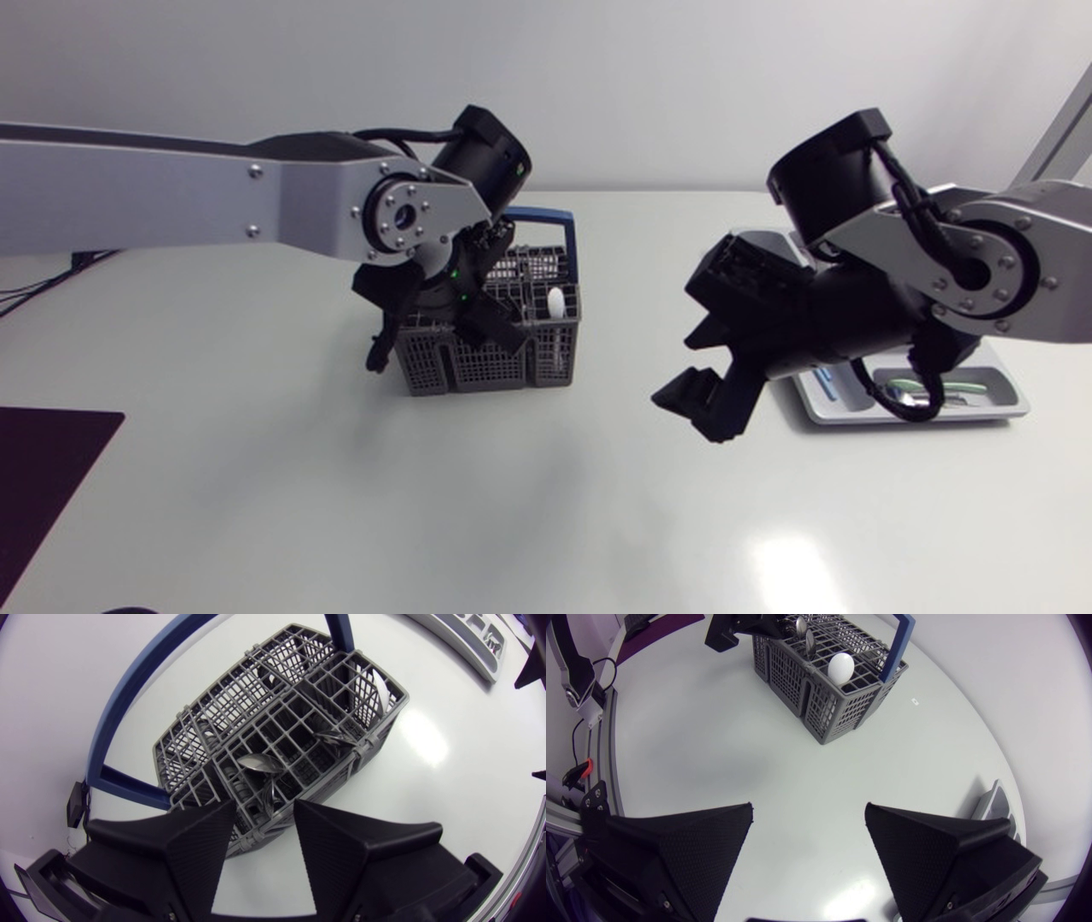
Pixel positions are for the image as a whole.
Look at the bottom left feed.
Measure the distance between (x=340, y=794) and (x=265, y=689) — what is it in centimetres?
15.3

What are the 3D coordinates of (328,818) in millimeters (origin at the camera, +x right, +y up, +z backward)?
(24, -24, -67)

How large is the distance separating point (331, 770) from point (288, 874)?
0.170m

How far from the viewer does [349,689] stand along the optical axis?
13.4 cm

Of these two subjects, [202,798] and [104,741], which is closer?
[104,741]

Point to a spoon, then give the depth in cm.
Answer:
[258, 764], 11.9 cm

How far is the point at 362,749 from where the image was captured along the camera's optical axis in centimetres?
11.4

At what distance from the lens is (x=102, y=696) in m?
0.425

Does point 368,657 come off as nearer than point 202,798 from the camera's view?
No

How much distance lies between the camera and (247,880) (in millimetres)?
226

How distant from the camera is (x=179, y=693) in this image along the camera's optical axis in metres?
0.411

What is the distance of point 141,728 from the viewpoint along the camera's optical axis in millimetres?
440

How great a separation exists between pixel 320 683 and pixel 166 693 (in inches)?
16.94

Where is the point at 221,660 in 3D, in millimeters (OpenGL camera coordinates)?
(-98, 210, -392)

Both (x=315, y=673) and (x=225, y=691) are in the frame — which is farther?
(x=225, y=691)

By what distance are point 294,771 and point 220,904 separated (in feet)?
0.841

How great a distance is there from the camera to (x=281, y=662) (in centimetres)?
16.0

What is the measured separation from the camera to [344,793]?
0.220 metres
